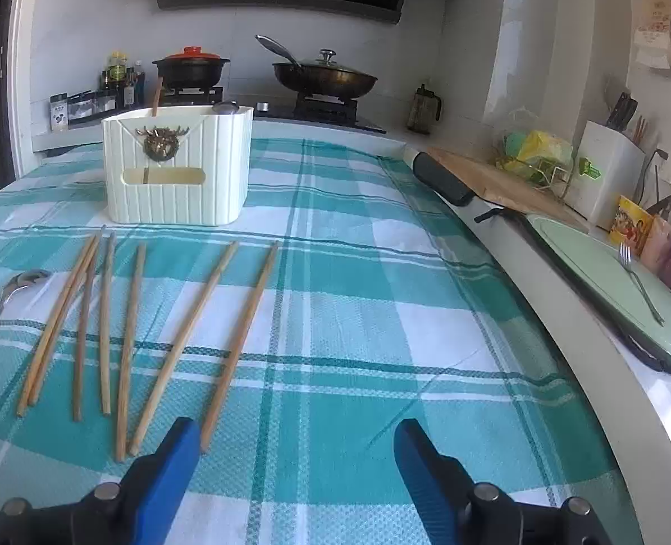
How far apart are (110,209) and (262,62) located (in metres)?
1.10

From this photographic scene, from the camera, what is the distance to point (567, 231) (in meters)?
0.39

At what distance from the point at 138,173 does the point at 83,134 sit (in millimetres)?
642

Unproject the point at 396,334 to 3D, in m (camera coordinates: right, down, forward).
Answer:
(0.046, 0.046, 0.256)

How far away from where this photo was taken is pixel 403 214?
19.10 inches

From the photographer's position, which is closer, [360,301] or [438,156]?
[360,301]

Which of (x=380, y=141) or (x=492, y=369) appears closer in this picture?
(x=492, y=369)

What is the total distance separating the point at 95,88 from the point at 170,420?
1.35 meters

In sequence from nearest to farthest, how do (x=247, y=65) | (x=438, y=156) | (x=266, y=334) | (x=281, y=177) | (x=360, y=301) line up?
(x=266, y=334) < (x=360, y=301) < (x=281, y=177) < (x=438, y=156) < (x=247, y=65)

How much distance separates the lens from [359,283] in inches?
12.17

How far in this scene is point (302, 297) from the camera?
276mm

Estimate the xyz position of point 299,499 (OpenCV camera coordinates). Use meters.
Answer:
(-0.015, 0.106, 0.136)

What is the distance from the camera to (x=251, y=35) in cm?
108.3

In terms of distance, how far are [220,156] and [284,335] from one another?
0.20 metres

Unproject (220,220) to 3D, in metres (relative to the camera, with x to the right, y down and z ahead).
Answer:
(-0.124, -0.060, 0.362)

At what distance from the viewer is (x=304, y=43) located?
44.23 inches

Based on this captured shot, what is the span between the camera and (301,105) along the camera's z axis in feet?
3.13

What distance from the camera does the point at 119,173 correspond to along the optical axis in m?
0.31

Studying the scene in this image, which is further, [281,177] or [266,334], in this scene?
[281,177]

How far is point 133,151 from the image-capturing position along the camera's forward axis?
303mm

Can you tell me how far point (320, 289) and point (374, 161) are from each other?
0.56 m

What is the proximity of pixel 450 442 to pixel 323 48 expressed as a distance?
1372 mm

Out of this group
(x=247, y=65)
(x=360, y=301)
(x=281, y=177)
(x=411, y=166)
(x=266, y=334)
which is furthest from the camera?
(x=247, y=65)
